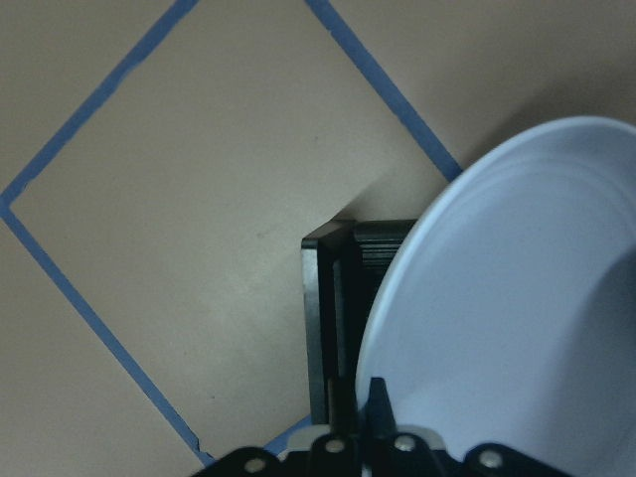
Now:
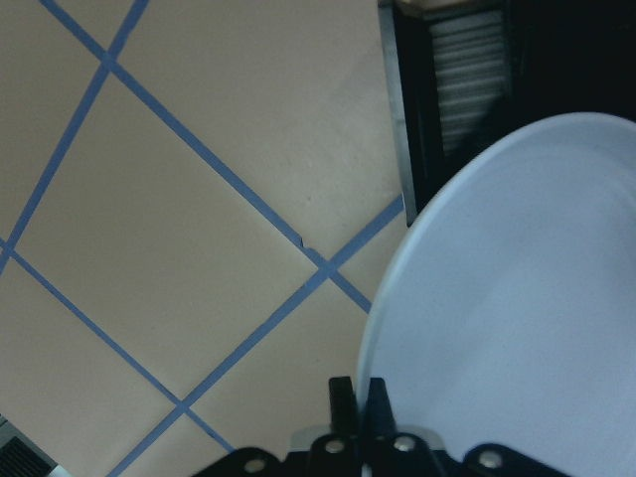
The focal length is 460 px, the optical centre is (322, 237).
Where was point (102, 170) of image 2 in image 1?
[13, 332]
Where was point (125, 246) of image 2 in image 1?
[7, 421]
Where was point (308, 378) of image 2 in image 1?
out of view
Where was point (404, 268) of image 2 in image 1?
moved
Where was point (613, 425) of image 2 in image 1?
out of view
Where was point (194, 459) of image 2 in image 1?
out of view
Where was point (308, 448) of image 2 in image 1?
on the gripper
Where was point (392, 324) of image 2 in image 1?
moved
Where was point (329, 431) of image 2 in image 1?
on the gripper
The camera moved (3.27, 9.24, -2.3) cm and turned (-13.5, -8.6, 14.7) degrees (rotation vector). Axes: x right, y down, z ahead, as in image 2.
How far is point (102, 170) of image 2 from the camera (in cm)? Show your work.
Same point in image 1: (13, 332)
Lens distortion: small
Corrected for the turn = (13, 332) rotated by (13.5, 8.6, -14.7) degrees = (129, 279)
Shift in y = 279 - 170 = 109 px
Pixels from centre = 279 - 237 = 42 px
Depth = (focal length * move down - pixels from centre * move ahead) / shift = (460 * 9.24 - 42 * (-2.3)) / 109 = (4250.4 - (-96.6)) / 109 = 4347 / 109 = 39.9 cm
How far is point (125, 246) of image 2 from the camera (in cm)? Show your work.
Same point in image 1: (7, 421)
Lens distortion: small
Corrected for the turn = (7, 421) rotated by (13.5, 8.6, -14.7) degrees = (152, 350)
Shift in y = 350 - 246 = 104 px
Pixels from centre = 350 - 237 = 113 px
Depth = (focal length * move down - pixels from centre * move ahead) / shift = (460 * 9.24 - 113 * (-2.3)) / 104 = (4250.4 - (-259.9)) / 104 = 4510.3 / 104 = 43.4 cm
